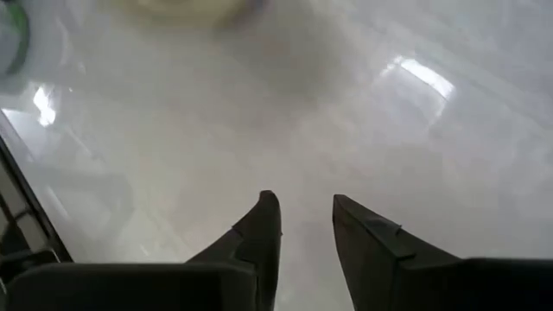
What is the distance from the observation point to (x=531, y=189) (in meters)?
0.135

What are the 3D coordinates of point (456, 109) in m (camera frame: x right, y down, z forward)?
(0.095, -0.026, 0.149)

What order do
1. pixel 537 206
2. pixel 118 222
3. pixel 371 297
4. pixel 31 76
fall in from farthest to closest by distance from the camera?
1. pixel 31 76
2. pixel 118 222
3. pixel 537 206
4. pixel 371 297

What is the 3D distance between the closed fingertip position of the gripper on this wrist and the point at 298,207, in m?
0.076

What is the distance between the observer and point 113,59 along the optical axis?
262 millimetres

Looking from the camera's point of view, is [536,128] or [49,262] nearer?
[536,128]

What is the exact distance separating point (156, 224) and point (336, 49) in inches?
7.69

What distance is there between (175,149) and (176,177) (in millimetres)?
23

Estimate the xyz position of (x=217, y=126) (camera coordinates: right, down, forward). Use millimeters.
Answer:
(-47, -23, 212)

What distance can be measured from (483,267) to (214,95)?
7.98 inches

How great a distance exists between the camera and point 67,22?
0.962 feet

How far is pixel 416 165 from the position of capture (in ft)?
0.514

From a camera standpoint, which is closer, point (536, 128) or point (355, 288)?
point (355, 288)

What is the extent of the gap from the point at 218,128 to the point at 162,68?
0.079 m

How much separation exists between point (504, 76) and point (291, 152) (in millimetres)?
122

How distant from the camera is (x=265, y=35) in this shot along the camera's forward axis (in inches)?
7.78

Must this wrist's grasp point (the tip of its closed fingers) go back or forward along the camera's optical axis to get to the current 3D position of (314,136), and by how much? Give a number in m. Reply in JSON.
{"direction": "forward", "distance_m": 0.072}

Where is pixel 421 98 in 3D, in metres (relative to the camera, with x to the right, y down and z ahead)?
(0.080, -0.033, 0.156)

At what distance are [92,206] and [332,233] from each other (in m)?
0.234

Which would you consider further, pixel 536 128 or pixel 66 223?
pixel 66 223

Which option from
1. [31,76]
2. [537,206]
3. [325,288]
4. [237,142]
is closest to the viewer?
[537,206]

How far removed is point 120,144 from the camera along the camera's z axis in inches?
10.01

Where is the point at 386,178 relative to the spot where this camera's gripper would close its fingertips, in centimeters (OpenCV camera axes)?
(5.2, -0.6, 5.3)

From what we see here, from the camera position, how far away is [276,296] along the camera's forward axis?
18.8cm

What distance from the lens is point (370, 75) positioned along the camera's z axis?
168 millimetres

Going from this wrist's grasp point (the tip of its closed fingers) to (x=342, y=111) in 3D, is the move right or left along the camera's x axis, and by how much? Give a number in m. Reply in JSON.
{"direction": "right", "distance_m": 0.029}

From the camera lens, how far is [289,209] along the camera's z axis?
0.186m
